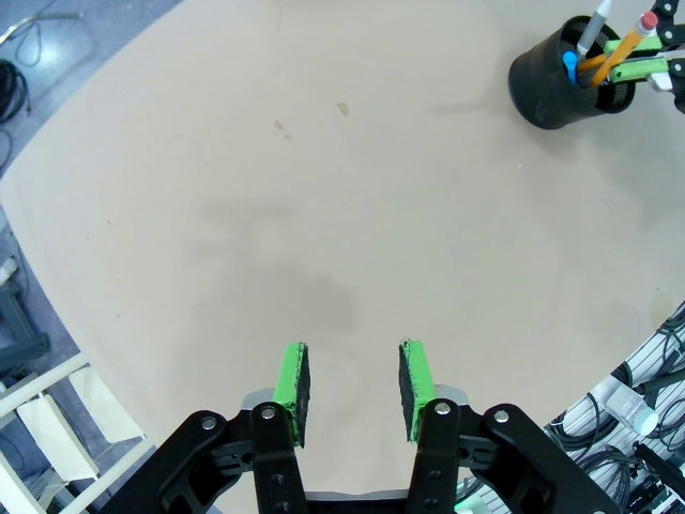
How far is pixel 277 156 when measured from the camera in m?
0.326

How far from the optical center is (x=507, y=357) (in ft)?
1.191

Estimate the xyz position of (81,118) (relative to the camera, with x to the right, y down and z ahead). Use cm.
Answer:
(-26.3, -14.6, 31.1)

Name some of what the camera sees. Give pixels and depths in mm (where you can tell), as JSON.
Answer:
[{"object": "blue pen", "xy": [569, 65], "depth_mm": 232}, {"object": "white-silver pen", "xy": [597, 15]}]

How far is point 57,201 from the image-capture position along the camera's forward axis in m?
0.325

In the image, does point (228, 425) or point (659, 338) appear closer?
point (228, 425)

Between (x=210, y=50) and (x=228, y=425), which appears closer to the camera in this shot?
(x=228, y=425)

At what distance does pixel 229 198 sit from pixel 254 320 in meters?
0.113

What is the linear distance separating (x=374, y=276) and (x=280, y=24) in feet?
0.814

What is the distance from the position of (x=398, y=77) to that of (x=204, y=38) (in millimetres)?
184

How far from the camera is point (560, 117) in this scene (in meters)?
0.286

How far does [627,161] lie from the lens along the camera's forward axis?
331 mm

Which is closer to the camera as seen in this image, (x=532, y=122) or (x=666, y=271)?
(x=532, y=122)

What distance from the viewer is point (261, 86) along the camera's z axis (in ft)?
1.033

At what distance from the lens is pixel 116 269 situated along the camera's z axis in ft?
1.111

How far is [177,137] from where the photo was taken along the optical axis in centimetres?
32.0

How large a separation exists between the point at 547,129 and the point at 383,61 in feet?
0.557

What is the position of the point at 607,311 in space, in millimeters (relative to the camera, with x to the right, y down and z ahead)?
(295, 54, 359)
